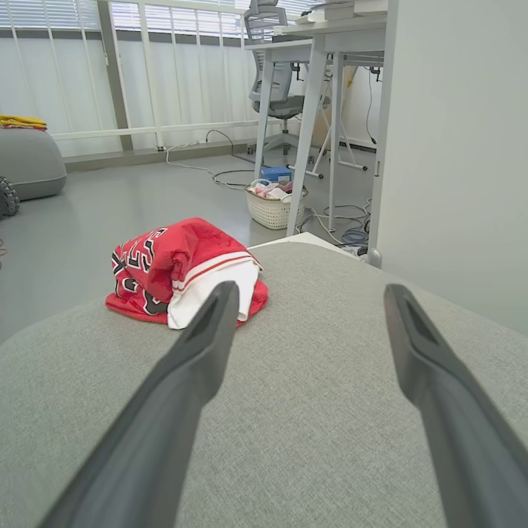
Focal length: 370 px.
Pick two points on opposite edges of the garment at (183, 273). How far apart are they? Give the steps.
True size ≈ 17.9 cm
Opposite edges: (116, 281), (259, 265)
Size in pixels = √((259 - 116)² + (281 - 265)²) = 144 px
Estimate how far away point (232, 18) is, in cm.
277.7
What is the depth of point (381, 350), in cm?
37.8
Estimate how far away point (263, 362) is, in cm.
36.5
